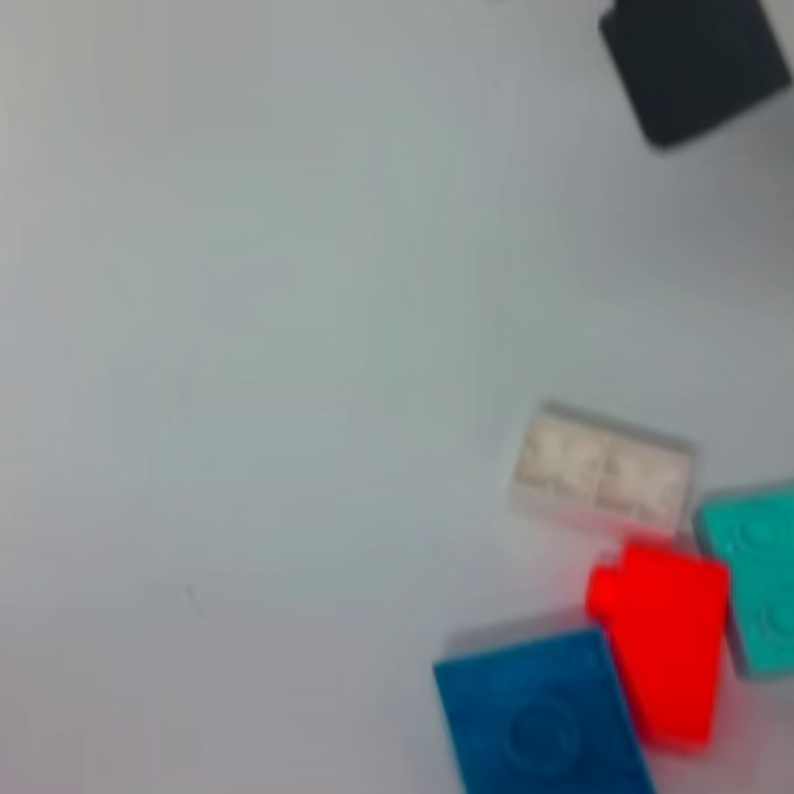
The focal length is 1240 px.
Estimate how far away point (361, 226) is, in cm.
26.4
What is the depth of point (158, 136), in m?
0.275
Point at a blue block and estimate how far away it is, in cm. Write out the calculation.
Pixel: (547, 750)
Endpoints: (456, 759), (627, 714)
Apparent size = √((627 - 456)² + (759 - 714)²) = 177 px
True size ≈ 3.1 cm
Depth = focal length · true size / apparent size = 1240 · 3.1 / 177 = 21.7 cm
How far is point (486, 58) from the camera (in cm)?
27.9
